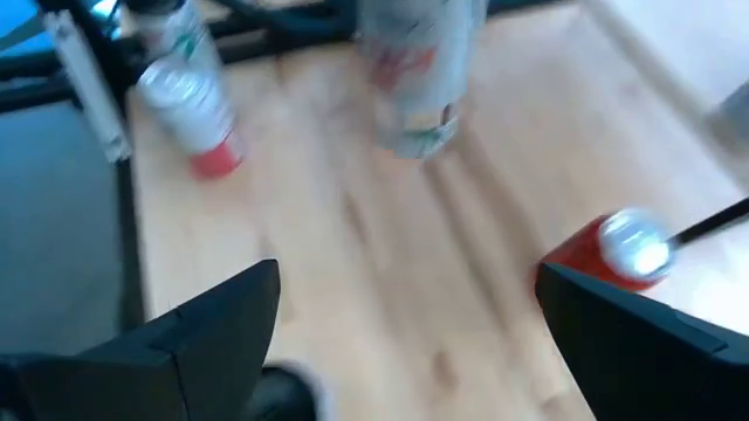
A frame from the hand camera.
How far must the jaws travel forward to reach the level of the tall silver printed beverage can at 183,94?
[A] 49.0 cm [B] 24.9 cm
B
Before approaching the tall silver printed beverage can at 183,94, how far must I move horizontally and vertically to be lined up?
[A] 18.6 cm left, then 3.5 cm up [B] 18.6 cm left, then 3.5 cm down [C] 18.6 cm right, then 3.5 cm up [D] 18.6 cm right, then 3.5 cm down
A
fingers to the red can at 617,250 how far
[A] 45.6 cm [B] 87.4 cm [C] 23.8 cm [D] 167.4 cm
C
